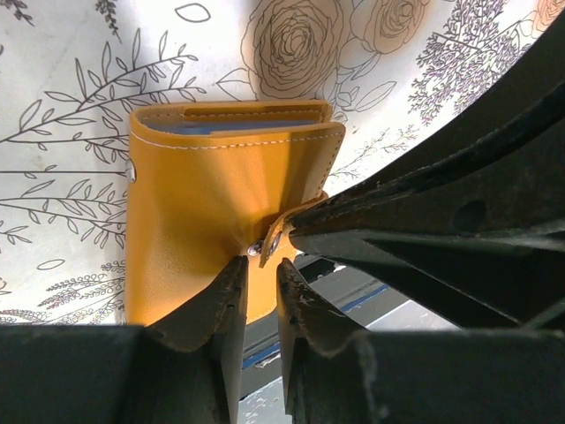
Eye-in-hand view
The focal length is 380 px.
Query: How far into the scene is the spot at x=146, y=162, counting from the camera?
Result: 4.0 inches
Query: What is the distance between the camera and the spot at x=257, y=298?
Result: 6.7 inches
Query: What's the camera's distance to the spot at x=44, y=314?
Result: 5.2 inches
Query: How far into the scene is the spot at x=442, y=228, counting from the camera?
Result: 3.5 inches
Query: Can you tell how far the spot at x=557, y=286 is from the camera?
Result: 3.4 inches
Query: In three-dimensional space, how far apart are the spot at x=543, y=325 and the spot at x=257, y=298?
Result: 4.2 inches
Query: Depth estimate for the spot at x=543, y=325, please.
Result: 3.8 inches
